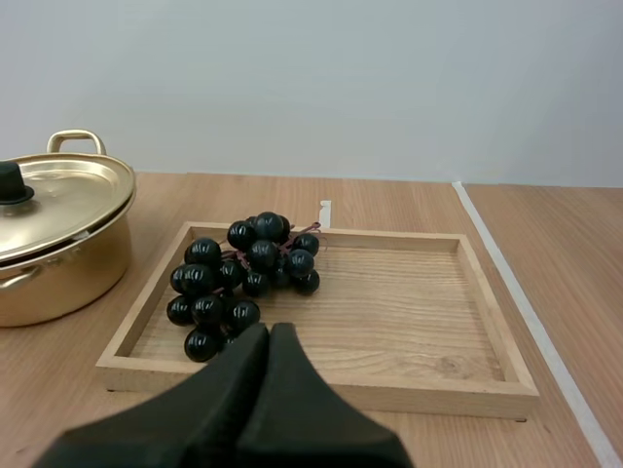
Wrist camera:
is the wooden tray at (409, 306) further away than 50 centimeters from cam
no

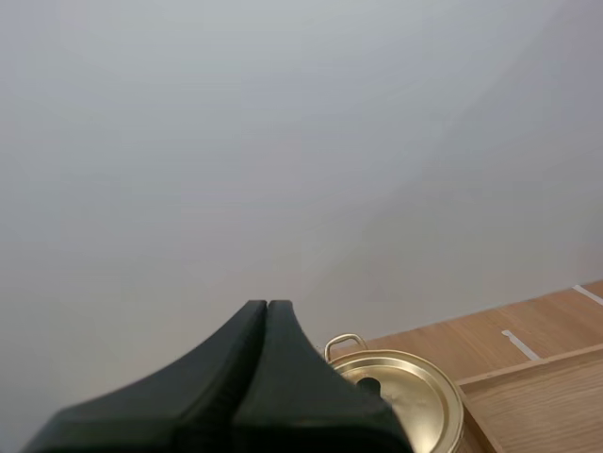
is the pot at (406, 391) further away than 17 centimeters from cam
yes

